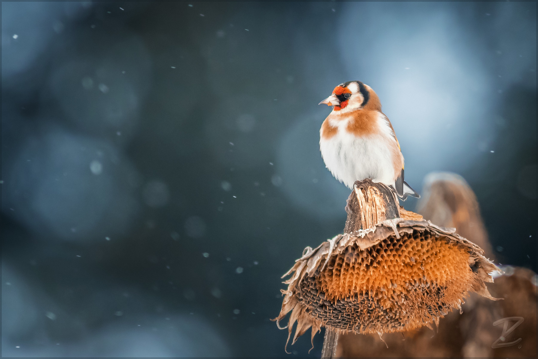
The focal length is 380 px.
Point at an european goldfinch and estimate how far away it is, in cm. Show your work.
Pixel: (361, 140)
Edges: (334, 88), (402, 199)
Size in the image = sqrt((402 - 334)^2 + (199 - 88)^2) = 130 px
Real size ≈ 9.7 cm
Depth = focal length * real size / size in the image = 380 * 9.7 / 130 = 28.4 cm
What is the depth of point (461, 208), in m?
0.374
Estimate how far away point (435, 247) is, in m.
0.172
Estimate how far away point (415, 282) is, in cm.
17.2
